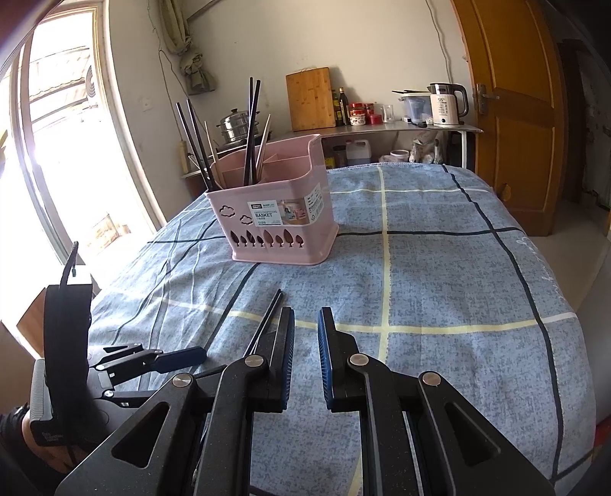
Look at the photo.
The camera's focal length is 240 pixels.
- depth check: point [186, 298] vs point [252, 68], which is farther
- point [252, 68]
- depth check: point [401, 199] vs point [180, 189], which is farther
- point [180, 189]
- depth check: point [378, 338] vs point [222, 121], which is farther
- point [222, 121]
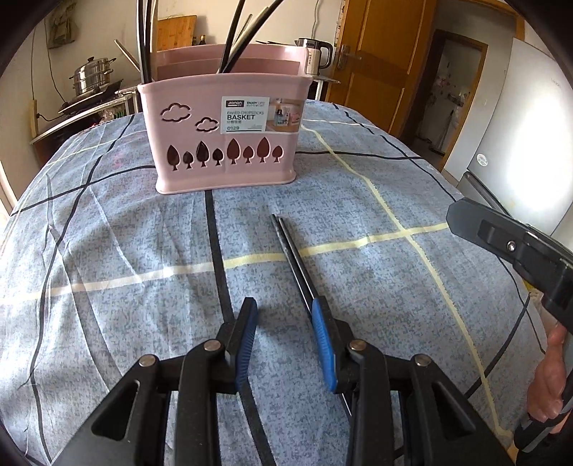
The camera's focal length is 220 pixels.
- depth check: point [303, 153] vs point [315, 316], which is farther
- point [303, 153]
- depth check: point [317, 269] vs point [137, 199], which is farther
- point [137, 199]
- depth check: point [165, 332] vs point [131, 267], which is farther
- point [131, 267]
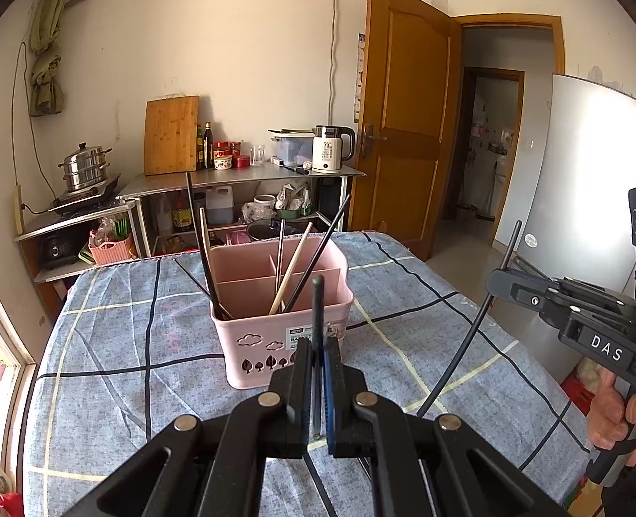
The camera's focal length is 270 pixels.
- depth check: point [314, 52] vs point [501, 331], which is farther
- point [314, 52]
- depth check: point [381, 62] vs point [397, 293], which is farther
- point [381, 62]
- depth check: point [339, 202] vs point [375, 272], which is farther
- point [339, 202]
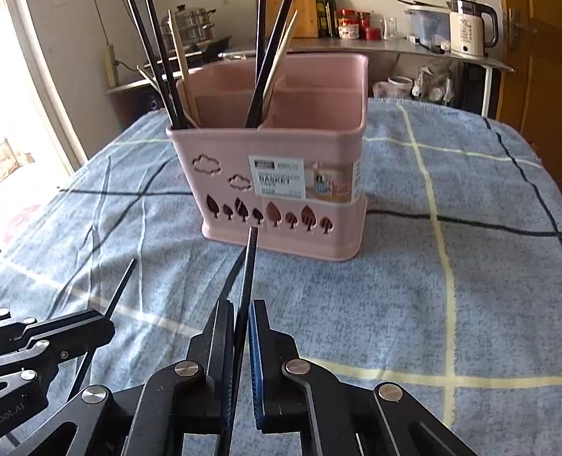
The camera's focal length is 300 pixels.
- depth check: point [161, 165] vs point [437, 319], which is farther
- point [161, 165]
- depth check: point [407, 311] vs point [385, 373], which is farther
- point [407, 311]
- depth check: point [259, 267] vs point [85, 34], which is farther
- point [85, 34]
